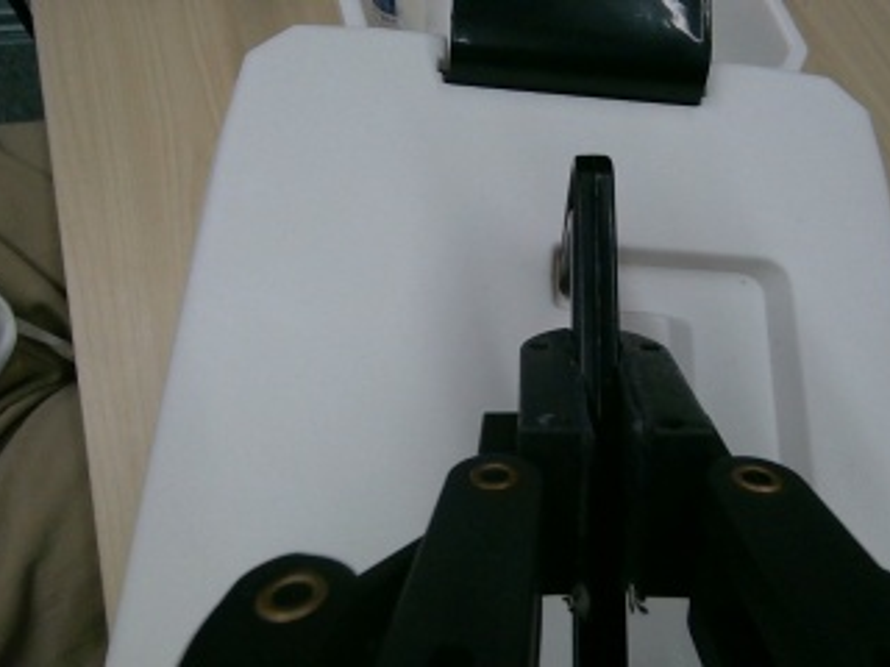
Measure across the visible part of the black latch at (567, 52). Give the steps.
True size ≈ 6.3 cm
Opposite edges: (451, 52), (710, 52)
Apparent size = 710 − 451 = 259 px
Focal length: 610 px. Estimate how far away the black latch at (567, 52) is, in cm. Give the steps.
Distance from the camera = focal length × true size ÷ apparent size = 610 × 6.3 ÷ 259 = 14.8 cm
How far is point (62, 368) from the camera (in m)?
0.39
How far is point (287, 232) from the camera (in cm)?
13.0
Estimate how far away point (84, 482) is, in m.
0.33
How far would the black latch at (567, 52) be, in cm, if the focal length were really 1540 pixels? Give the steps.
Distance from the camera = focal length × true size ÷ apparent size = 1540 × 6.3 ÷ 259 = 37.5 cm
